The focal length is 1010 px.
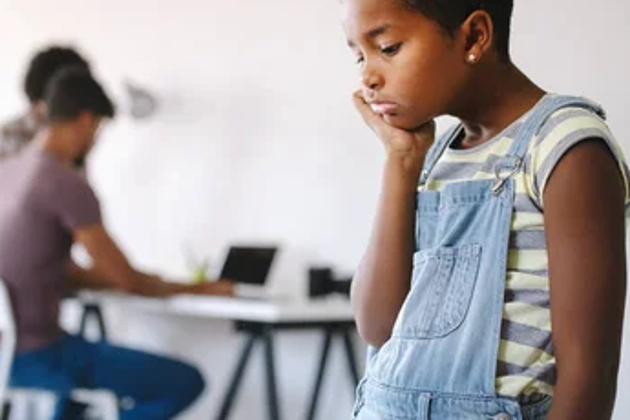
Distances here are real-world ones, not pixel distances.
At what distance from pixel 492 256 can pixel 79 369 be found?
7.24 feet

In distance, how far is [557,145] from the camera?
906mm

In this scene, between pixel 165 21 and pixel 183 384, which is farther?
pixel 165 21

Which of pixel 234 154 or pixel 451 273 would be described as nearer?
pixel 451 273

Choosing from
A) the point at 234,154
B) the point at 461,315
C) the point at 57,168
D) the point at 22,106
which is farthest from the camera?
the point at 22,106

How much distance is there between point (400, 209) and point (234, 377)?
2.01m

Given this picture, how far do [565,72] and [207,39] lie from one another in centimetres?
144

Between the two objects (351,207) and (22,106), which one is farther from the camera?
(22,106)

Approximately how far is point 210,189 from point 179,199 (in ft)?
0.55

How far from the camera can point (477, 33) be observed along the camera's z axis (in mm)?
994

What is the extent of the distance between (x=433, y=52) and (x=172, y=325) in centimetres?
306

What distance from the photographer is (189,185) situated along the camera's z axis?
3.86m

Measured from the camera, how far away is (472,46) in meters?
0.99

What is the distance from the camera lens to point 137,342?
3990 mm

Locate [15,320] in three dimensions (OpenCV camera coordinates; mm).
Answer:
(-865, 319, 2846)

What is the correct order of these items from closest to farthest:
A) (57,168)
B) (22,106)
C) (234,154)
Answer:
(57,168) → (234,154) → (22,106)

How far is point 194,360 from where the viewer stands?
382 centimetres

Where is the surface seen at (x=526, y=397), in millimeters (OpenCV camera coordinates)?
(185, 164, 894)

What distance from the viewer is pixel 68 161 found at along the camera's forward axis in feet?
10.3

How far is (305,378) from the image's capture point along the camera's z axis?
3.49m

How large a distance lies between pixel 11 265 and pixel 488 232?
2.23m

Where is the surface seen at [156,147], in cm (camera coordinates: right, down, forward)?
(-63, -25, 396)

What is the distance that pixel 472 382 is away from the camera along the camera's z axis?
895 mm
